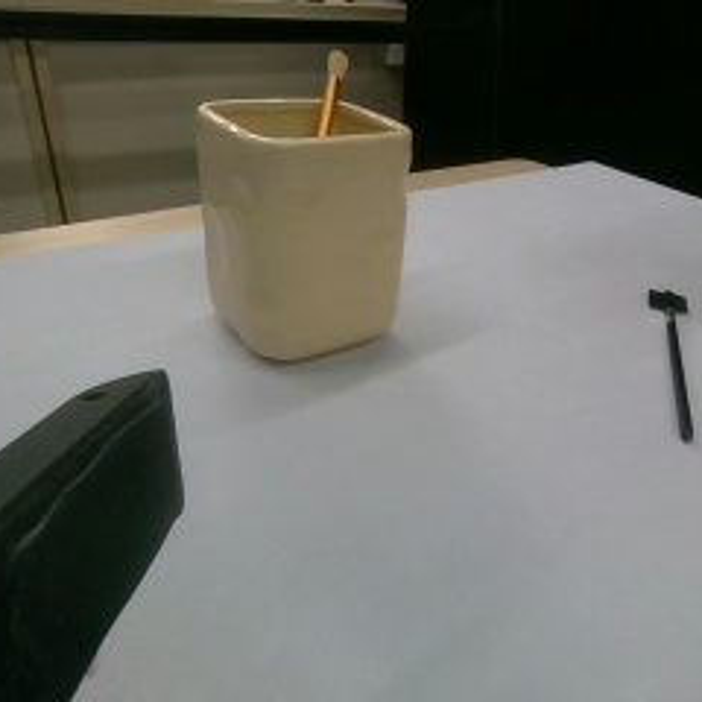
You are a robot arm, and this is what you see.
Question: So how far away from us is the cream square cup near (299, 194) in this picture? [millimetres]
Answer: 265 mm

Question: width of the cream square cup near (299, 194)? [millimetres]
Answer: 96 mm

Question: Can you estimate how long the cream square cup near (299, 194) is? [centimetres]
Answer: 13.7 cm

